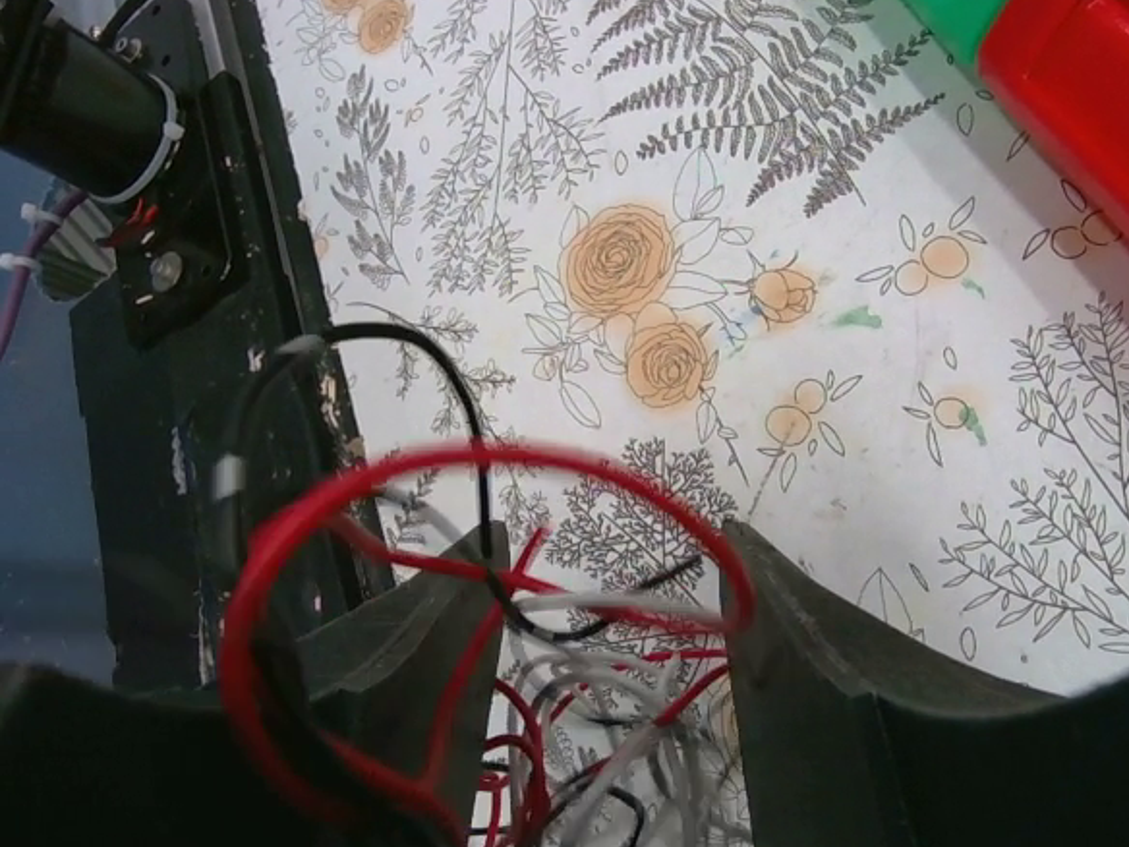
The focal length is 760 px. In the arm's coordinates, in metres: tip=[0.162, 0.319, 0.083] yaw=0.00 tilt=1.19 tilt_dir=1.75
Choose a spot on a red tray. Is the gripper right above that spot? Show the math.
Red tray: at (1114, 62)
Spot straight below the gripper: (717, 576)
Gap right in the image ≈ 0.103 m
Gap up in the image ≈ 0.095 m
Image right, in the arm's axes = (cos(yaw), sin(yaw)) = (cos(0.00), sin(0.00)) = (1.000, 0.000)
Image up, in the arm's axes = (-sin(yaw), cos(yaw)) = (0.000, 1.000)
Move = gap right × image right + gap up × image up = 0.103 × (1.000, 0.000) + 0.095 × (0.000, 1.000) = (0.103, 0.095) m
Goal = tip + move = (0.162, 0.319) + (0.103, 0.095) = (0.265, 0.414) m
Length of the move = √(0.103² + 0.095²) = 0.140 m
Lined up (within 0.02 m)? 0.140 ≥ 0.02, so no
